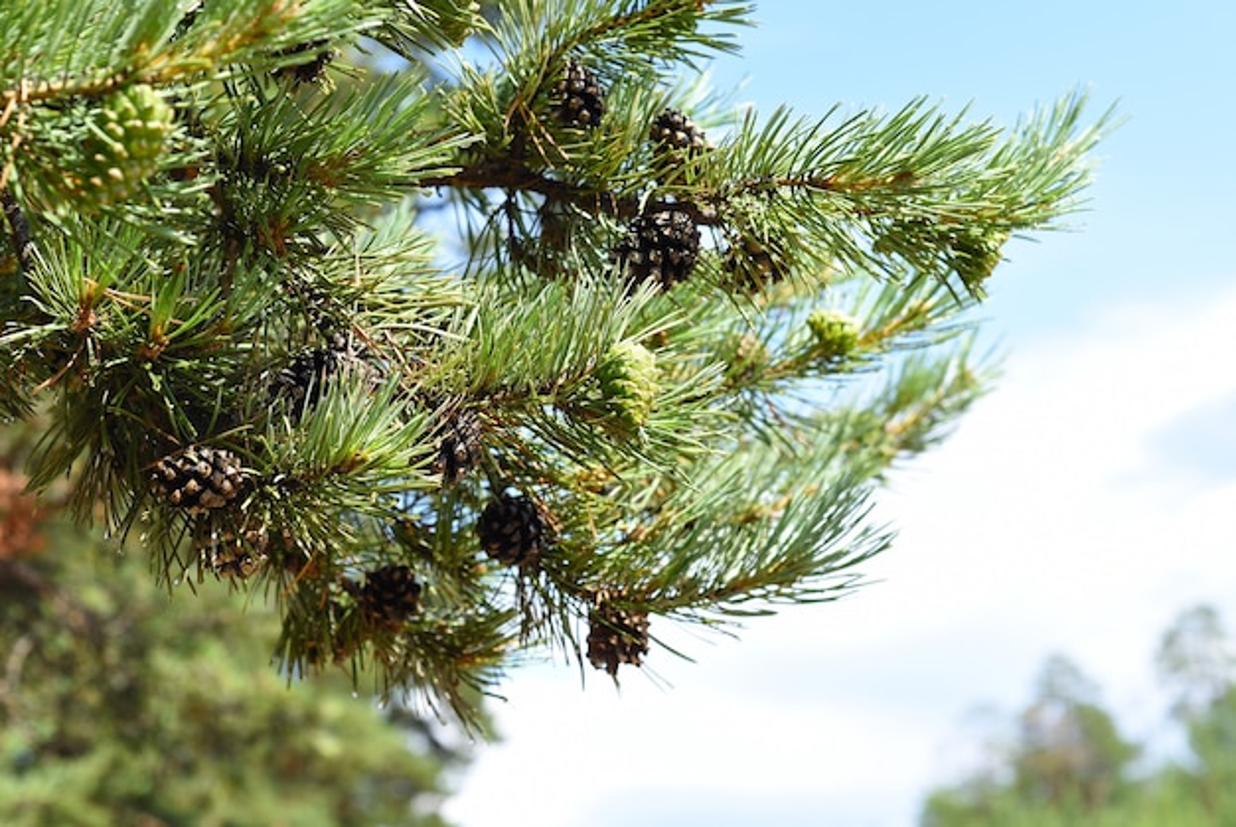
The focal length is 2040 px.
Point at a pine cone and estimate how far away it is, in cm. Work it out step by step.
Position in the image: (121, 147)
Edge pixels: (89, 202), (154, 91)
Apparent span = √((154 − 89)² + (202 − 91)²) = 129 px
Real span ≈ 4.3 cm
Depth = focal length × real span ÷ apparent span = 2040 × 4.3 ÷ 129 = 68.0 cm
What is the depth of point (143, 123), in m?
0.679
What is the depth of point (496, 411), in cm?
84.8
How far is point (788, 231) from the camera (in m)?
0.901
